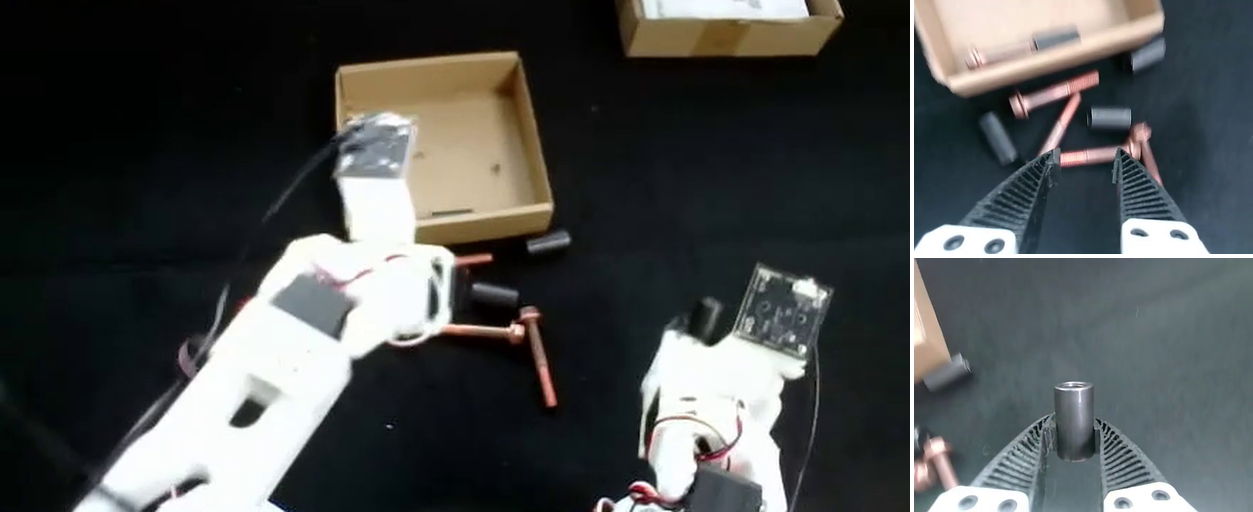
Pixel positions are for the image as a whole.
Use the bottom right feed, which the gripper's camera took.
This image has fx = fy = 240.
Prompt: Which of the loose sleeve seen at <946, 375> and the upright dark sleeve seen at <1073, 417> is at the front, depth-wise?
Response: The upright dark sleeve.

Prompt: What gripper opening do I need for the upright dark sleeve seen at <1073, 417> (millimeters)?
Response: Roughly 19 millimeters.

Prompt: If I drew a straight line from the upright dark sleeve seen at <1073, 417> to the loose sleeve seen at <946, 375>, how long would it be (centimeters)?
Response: Roughly 16 centimeters.

